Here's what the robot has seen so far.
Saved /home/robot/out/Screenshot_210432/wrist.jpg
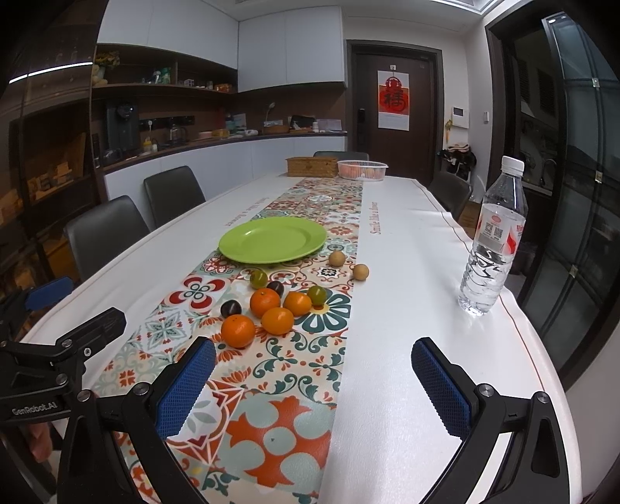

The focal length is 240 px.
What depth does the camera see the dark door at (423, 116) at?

194.4 centimeters or so.

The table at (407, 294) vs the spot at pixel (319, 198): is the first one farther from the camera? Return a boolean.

false

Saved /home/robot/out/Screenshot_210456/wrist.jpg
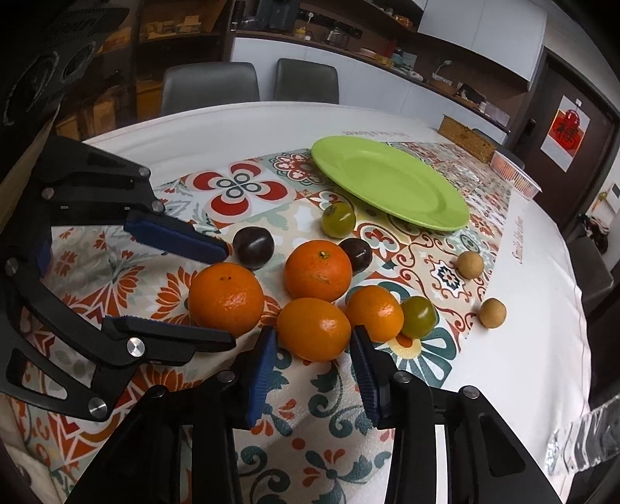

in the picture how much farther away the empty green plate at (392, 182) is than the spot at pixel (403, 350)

Around 14.3 centimeters deeper.

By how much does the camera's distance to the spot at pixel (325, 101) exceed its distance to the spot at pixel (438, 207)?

Around 72.8 centimeters deeper.

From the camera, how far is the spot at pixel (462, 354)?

Approximately 14.5 centimeters.

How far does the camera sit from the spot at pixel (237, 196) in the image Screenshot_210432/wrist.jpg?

Roughly 88.6 centimeters from the viewpoint.

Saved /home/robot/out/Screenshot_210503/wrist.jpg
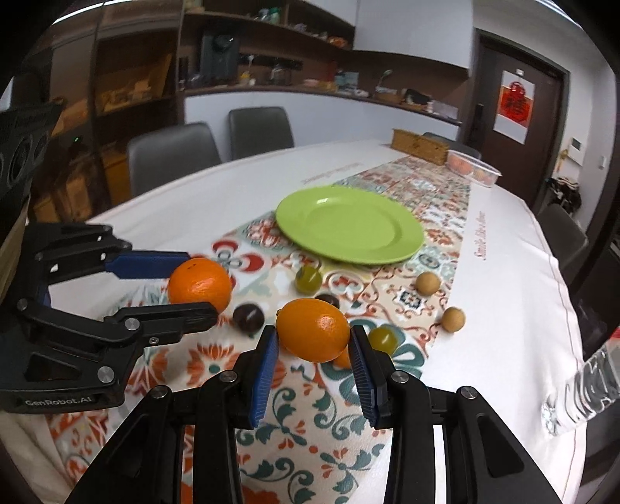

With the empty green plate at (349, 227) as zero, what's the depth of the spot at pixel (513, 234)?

Just about 9.6 centimeters.

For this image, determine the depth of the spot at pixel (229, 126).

Somewhere near 93.8 centimeters.

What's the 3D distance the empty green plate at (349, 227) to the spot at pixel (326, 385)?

It's about 23.4 centimeters.

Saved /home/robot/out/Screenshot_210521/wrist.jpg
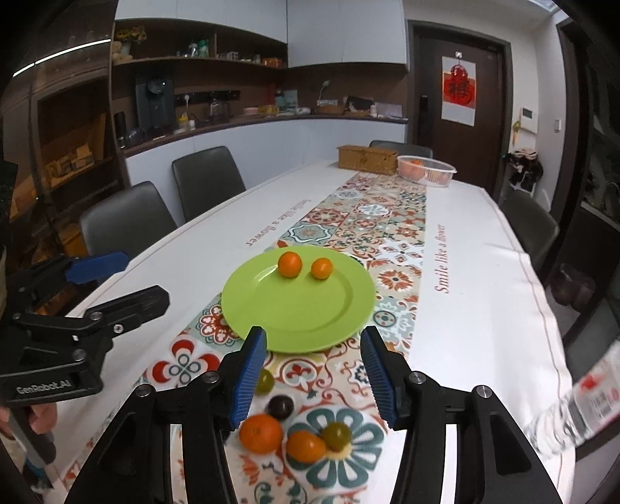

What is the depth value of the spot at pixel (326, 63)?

Depth: 142.6 centimeters.

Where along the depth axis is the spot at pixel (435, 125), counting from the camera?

I'd estimate 174.5 centimeters.

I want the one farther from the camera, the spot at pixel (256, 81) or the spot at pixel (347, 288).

The spot at pixel (256, 81), it's more distant.

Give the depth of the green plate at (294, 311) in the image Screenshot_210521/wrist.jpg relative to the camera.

32.3 centimeters, roughly.

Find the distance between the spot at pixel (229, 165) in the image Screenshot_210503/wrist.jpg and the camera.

Maybe 56.8 centimeters.

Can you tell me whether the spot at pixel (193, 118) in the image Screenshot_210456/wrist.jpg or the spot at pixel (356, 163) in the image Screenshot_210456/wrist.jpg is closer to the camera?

The spot at pixel (356, 163) in the image Screenshot_210456/wrist.jpg is nearer.

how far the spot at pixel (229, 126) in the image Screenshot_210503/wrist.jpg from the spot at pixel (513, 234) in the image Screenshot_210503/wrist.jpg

Looks like 118.1 centimeters.

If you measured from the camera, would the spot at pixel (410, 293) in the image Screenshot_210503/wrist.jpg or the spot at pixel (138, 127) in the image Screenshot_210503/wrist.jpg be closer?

That would be the spot at pixel (410, 293) in the image Screenshot_210503/wrist.jpg.

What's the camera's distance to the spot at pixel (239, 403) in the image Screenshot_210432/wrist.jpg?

It's about 19.6 centimeters away.

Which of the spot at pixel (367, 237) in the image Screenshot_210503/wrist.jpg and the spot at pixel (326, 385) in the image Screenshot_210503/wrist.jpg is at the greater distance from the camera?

The spot at pixel (367, 237) in the image Screenshot_210503/wrist.jpg.

